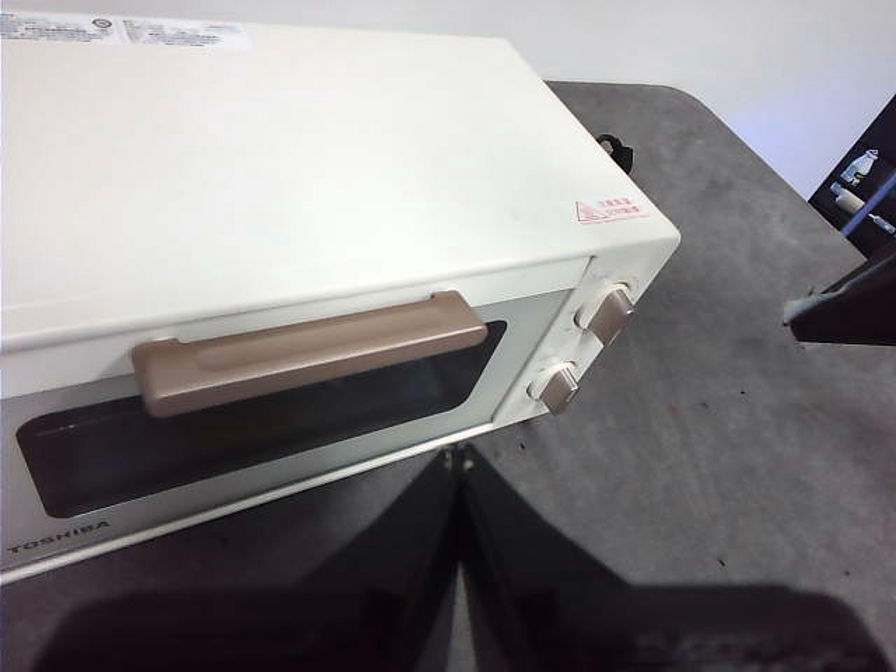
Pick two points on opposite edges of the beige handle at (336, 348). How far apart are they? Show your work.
Real size: about 13.4 cm
Endpoints: (138, 382), (483, 323)
Size in the image = sqrt((483 - 138)^2 + (382 - 323)^2) = 350 px
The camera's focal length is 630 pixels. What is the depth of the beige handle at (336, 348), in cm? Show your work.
Depth = focal length * real size / size in the image = 630 * 13.4 / 350 = 24.1 cm
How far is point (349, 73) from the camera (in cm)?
37.1
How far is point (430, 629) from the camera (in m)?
0.091
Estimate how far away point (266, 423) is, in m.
0.313
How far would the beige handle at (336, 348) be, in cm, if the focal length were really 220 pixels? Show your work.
Depth = focal length * real size / size in the image = 220 * 13.4 / 350 = 8.4 cm
